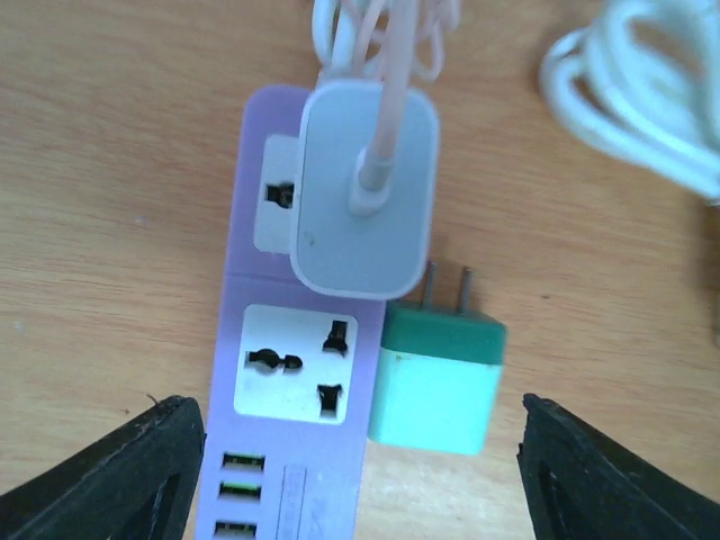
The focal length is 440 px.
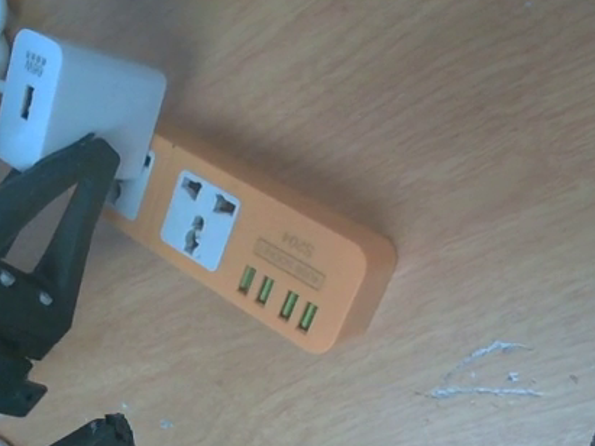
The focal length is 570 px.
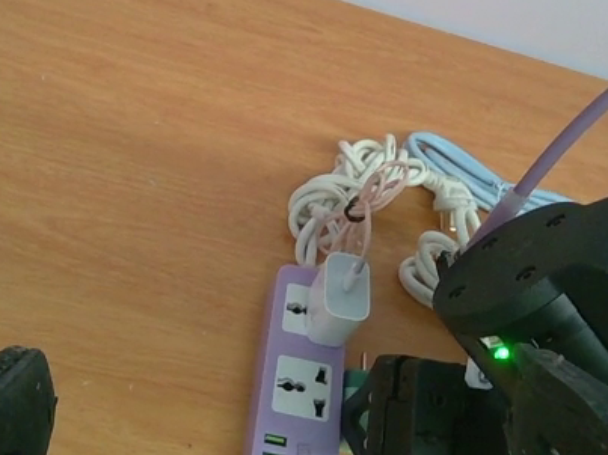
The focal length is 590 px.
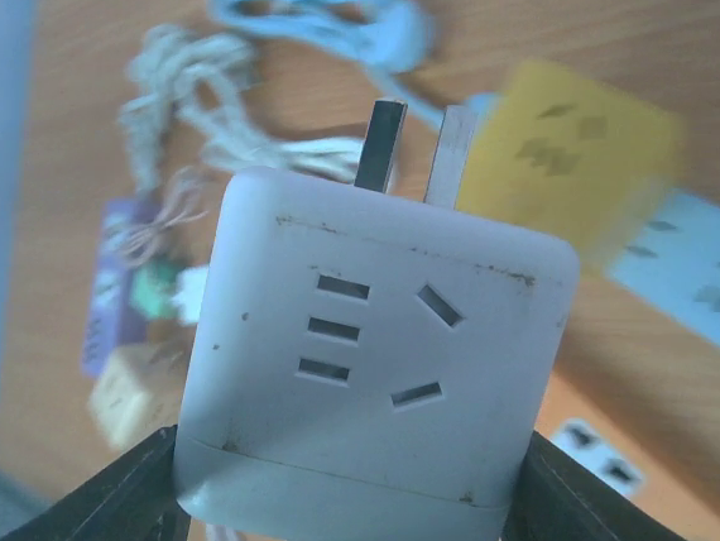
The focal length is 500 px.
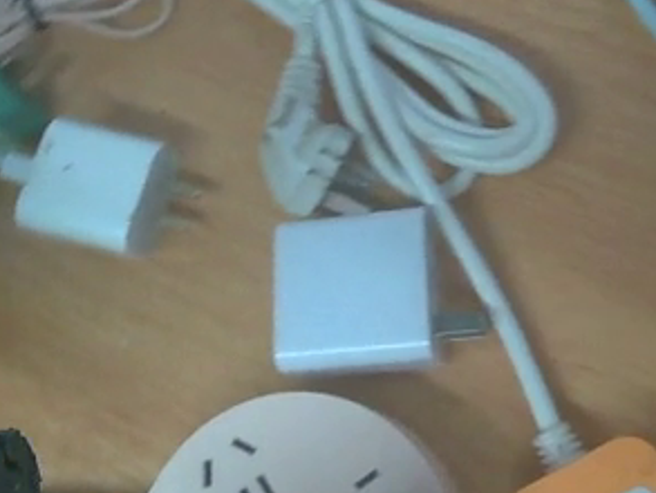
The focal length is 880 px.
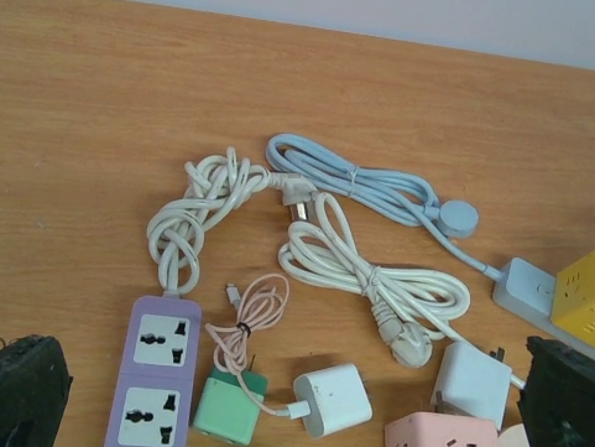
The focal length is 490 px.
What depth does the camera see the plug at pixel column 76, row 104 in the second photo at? 22.1 cm.
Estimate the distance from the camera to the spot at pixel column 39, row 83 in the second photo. 21.6 cm.
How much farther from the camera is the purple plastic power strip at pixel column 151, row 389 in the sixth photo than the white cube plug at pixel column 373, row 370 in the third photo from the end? 24.5 cm.
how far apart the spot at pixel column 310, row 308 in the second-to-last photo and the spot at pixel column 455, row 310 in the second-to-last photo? 4.9 cm.
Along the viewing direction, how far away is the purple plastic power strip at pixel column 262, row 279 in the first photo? 12.9 cm.
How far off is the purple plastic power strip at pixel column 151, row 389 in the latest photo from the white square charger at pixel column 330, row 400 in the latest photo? 12.1 cm.
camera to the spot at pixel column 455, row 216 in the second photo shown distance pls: 22.4 cm.
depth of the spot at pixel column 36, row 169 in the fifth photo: 32.4 cm.
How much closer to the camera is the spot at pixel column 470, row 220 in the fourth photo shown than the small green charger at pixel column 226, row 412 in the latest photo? 25.2 cm.
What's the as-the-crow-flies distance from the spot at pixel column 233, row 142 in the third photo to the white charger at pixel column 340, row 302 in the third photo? 19.6 cm.
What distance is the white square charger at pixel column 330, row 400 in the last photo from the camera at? 34.3 cm.
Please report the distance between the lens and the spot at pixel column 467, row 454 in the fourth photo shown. 7.5 cm.
